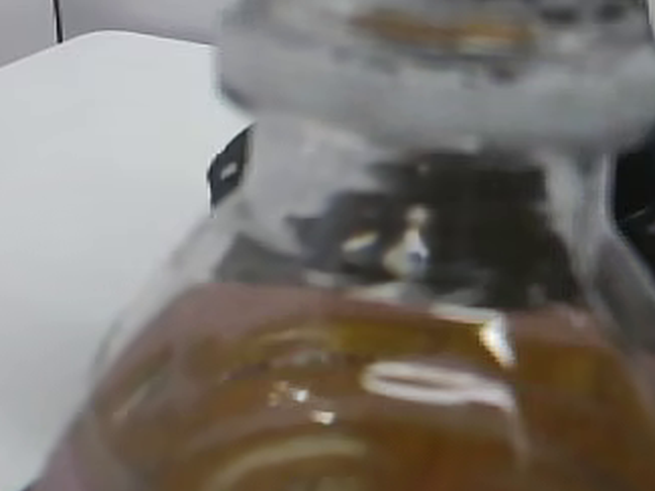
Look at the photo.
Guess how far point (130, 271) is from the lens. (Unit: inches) I'd estimate 17.4 inches.
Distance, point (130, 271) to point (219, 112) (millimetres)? 198 millimetres
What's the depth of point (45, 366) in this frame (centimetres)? 37.7 centimetres or so.
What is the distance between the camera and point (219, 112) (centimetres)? That's 61.4 centimetres.
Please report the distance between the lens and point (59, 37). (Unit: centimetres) Around 81.7 centimetres.
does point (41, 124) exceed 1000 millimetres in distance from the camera No
